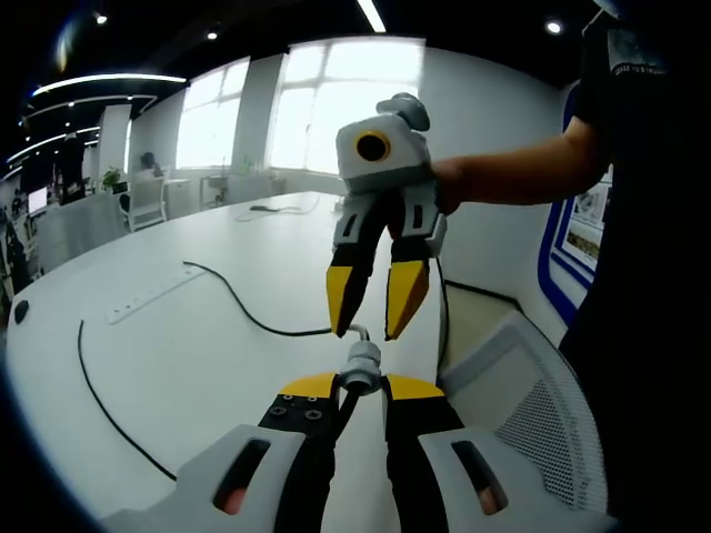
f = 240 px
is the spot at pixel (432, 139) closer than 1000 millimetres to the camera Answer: nope
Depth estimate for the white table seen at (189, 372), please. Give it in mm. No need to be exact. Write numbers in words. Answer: two hundred fifty-six millimetres
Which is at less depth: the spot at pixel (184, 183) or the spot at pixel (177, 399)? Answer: the spot at pixel (177, 399)
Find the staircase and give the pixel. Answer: staircase not visible
